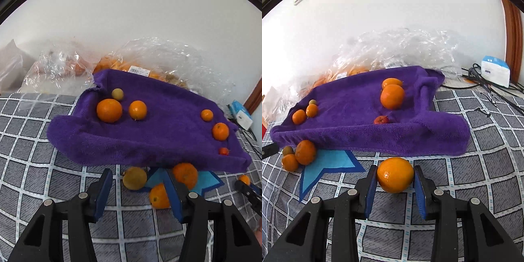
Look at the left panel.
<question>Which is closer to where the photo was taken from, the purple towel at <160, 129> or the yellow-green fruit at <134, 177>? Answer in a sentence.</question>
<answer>Of the purple towel at <160, 129> and the yellow-green fruit at <134, 177>, the one in front from the camera's view is the yellow-green fruit.</answer>
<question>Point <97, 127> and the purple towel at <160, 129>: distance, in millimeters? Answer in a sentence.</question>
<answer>The 3D distance between point <97, 127> and the purple towel at <160, 129> comes to 108 mm.</answer>
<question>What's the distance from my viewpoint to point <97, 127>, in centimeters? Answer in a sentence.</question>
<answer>The range from the camera to point <97, 127> is 15.8 cm.</answer>
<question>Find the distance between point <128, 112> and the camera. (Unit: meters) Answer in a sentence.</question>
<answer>From the lens, point <128, 112> is about 0.222 m away.</answer>
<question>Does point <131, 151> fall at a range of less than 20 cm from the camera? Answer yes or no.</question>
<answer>yes</answer>
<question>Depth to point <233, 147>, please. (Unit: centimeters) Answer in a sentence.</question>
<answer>Point <233, 147> has a depth from the camera of 21.7 cm.</answer>
